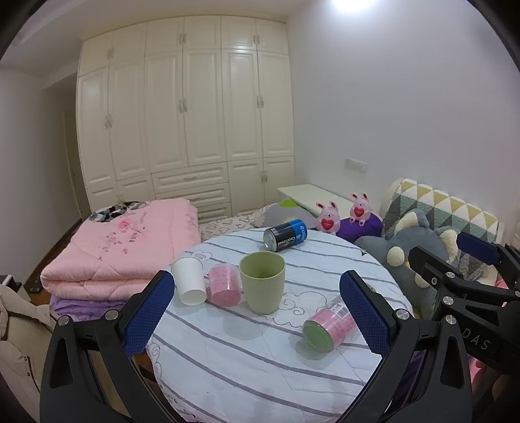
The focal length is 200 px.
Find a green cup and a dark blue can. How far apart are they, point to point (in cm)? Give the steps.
Green cup: pixel (262, 269), depth ≈ 35.8 cm
Dark blue can: pixel (284, 235), depth ≈ 51.3 cm
Offset across the image ≈ 7.6 cm
Depth offset = 51.3 - 35.8 = 15.5 cm
Total distance = √(offset across the image² + depth offset²) = √(7.6² + 15.5²) = 17.3 cm
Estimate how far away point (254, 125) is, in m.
1.966
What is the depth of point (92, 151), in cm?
144.3
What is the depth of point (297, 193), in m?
1.784
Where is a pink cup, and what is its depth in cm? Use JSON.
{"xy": [223, 276], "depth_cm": 36.3}
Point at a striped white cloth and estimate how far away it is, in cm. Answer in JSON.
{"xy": [233, 364], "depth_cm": 23.7}
